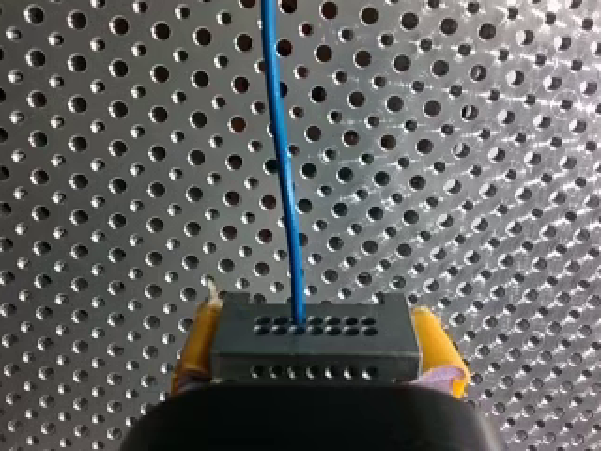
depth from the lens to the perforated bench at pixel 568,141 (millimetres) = 306
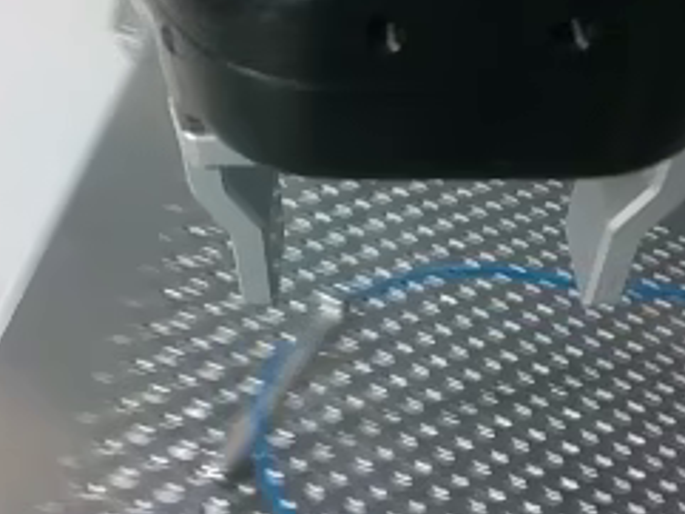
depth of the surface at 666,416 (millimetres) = 489
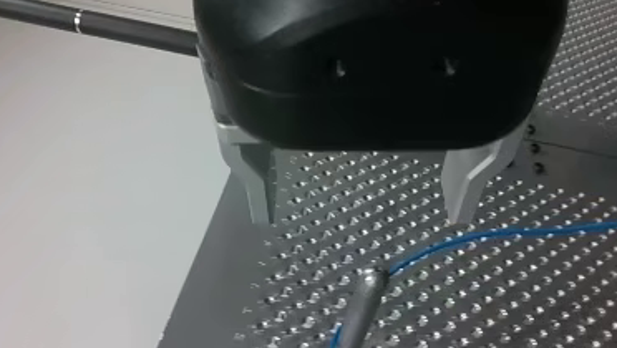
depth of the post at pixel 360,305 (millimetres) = 205
